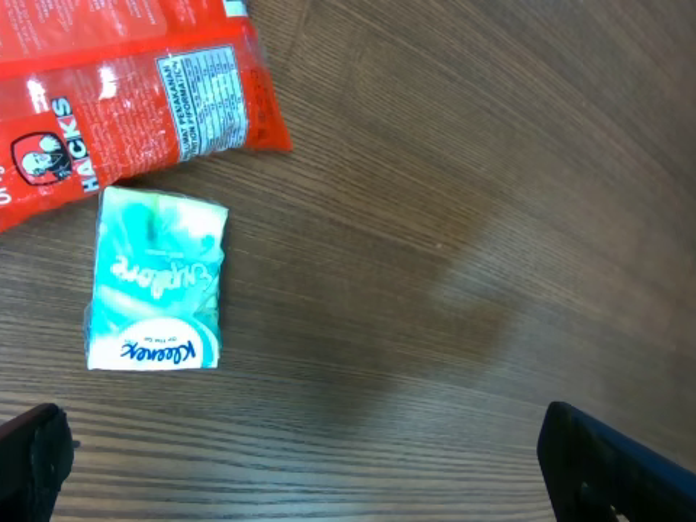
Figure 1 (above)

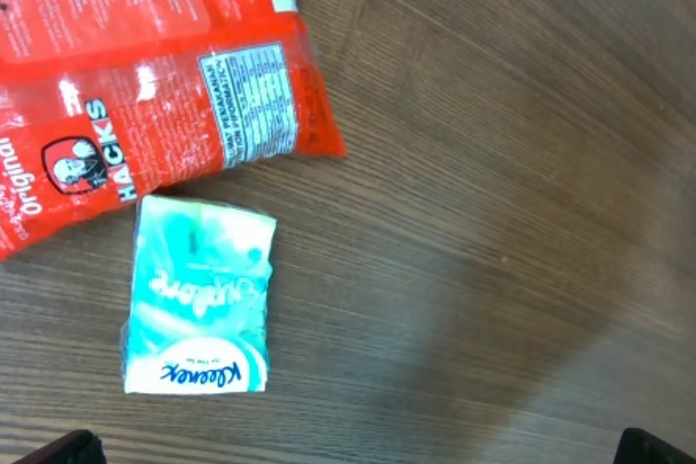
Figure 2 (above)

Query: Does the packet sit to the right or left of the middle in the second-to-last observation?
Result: left
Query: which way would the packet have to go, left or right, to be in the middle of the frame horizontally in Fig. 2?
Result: right
